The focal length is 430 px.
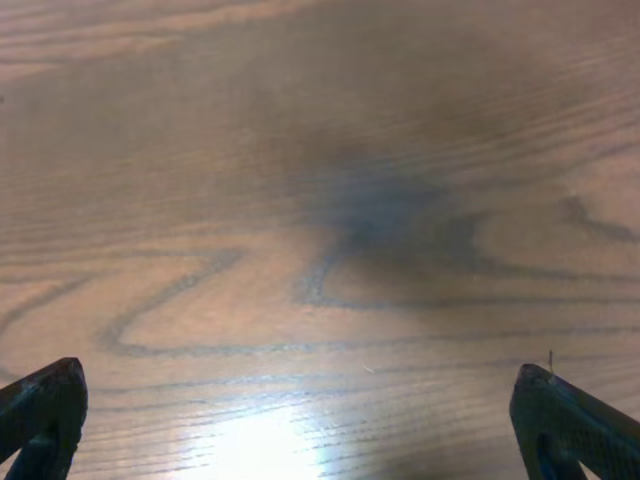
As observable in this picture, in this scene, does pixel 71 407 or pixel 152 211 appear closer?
pixel 71 407

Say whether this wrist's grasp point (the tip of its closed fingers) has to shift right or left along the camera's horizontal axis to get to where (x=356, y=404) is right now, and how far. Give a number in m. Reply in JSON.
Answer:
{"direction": "right", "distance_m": 0.027}

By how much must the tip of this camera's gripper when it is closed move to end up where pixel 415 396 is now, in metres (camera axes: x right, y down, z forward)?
(0.061, 0.058, 0.164)

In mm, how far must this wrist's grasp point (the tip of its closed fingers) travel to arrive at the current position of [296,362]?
180

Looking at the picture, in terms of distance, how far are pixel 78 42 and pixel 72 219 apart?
0.152 metres

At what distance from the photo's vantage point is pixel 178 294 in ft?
0.938

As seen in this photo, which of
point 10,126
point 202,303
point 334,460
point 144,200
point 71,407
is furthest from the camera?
point 10,126

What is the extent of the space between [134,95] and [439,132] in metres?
0.228

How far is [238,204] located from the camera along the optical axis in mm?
296

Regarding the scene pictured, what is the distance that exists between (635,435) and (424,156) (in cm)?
24.1

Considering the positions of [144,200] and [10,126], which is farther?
[10,126]

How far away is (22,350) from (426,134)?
314mm

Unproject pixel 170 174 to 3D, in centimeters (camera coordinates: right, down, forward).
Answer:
(-10.8, -4.8, 30.7)

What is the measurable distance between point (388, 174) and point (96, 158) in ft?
0.706

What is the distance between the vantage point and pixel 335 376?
0.870 ft

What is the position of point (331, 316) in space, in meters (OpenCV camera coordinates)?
(0.007, 0.048, 0.274)

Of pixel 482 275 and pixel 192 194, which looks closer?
pixel 482 275

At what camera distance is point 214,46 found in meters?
0.327

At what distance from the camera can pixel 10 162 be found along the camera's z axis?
32.2 centimetres

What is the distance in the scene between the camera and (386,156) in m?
0.294

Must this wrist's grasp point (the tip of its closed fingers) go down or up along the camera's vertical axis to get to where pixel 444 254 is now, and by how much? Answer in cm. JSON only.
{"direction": "up", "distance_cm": 2.6}

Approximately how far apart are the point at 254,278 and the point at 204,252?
0.039 metres

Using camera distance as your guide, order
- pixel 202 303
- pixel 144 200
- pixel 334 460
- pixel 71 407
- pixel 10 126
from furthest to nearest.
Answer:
1. pixel 10 126
2. pixel 144 200
3. pixel 202 303
4. pixel 334 460
5. pixel 71 407

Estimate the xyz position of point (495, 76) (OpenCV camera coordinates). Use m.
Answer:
(0.120, -0.112, 0.300)

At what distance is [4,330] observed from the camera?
0.292 meters

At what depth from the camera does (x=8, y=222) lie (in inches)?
12.21

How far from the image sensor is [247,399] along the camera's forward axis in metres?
0.267
